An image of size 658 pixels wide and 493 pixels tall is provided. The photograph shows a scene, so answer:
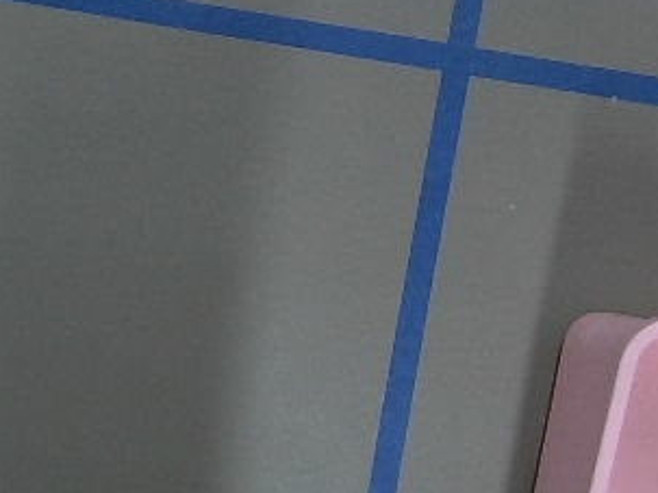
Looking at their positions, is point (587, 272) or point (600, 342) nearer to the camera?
point (600, 342)

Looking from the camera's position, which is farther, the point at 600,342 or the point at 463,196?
the point at 463,196

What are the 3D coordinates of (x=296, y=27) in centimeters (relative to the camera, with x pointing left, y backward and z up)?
(1.2, -35.8, 7.9)

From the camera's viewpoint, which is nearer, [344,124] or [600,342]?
[600,342]

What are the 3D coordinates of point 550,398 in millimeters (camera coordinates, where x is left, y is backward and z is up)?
(-79, -364, -54)

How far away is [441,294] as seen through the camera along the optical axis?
14.26 inches

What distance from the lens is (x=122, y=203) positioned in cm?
36.2

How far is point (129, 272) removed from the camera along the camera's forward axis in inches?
14.31

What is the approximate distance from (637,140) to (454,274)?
8.0 centimetres

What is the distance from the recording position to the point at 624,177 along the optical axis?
35.9 centimetres

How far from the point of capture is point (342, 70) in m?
0.359

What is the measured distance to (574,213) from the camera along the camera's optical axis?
360 mm

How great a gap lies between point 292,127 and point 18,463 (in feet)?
0.522

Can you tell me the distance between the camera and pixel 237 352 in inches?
14.35

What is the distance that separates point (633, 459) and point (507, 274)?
0.078 meters

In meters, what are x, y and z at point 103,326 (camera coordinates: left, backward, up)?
(0.082, -0.365, -0.029)

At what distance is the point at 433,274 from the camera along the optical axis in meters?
0.362

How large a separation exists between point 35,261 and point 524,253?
0.177 meters

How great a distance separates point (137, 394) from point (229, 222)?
0.071m

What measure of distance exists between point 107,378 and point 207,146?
9.2 cm

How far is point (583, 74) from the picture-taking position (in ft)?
1.173
